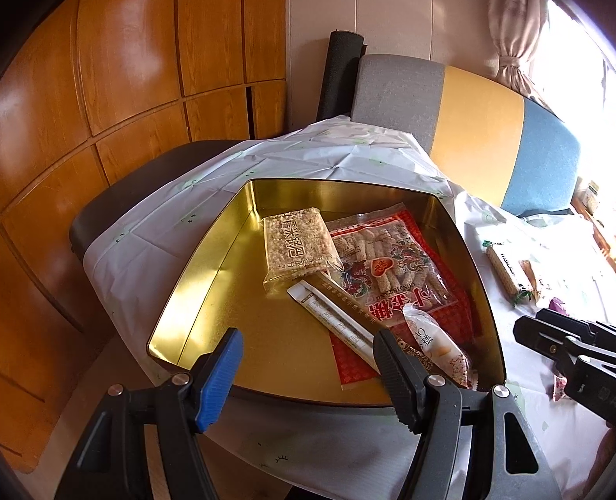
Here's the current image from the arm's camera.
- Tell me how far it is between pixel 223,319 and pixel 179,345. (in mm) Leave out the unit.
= 53
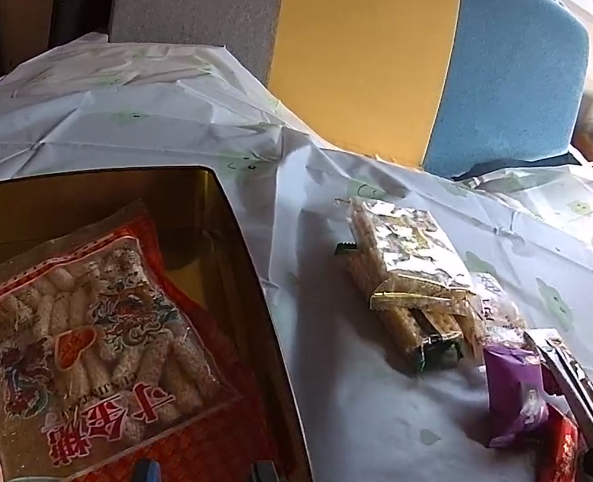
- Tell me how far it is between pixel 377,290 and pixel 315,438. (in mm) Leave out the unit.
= 95
